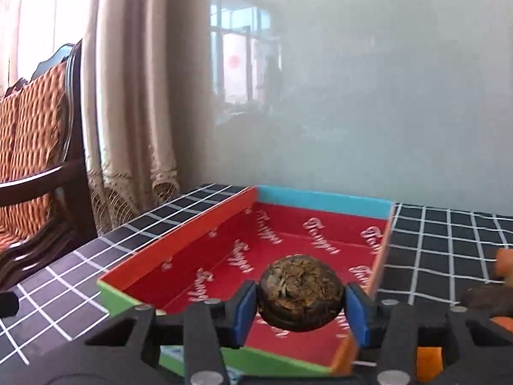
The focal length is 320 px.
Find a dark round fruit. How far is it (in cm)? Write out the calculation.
Location: (301, 294)
Opposite edges: (258, 293), (343, 293)
Span in pixels = 343 − 258 = 85 px
Physical span ≈ 3.3 cm
Distance = focal length × physical span / span in pixels = 320 × 3.3 / 85 = 12.4 cm
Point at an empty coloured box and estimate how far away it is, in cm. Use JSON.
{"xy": [206, 251], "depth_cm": 30.5}
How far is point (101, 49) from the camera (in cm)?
47.8
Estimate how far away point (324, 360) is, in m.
0.20
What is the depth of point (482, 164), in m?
0.46
